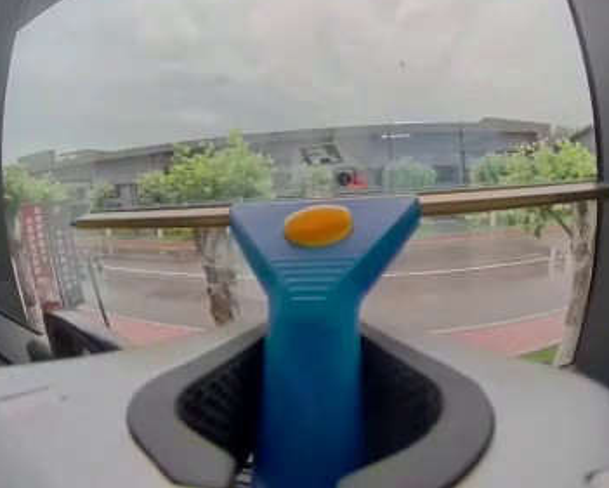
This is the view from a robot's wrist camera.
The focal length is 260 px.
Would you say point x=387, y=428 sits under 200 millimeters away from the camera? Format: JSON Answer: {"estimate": true}
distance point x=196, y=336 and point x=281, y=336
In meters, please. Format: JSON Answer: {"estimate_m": 0.028}
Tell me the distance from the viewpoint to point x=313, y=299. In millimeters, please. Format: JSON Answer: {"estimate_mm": 89}
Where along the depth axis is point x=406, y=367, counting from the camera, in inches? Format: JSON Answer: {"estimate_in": 2.7}
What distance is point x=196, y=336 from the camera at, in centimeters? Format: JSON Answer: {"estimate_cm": 8.4}
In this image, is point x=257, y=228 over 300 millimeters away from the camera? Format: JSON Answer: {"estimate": false}
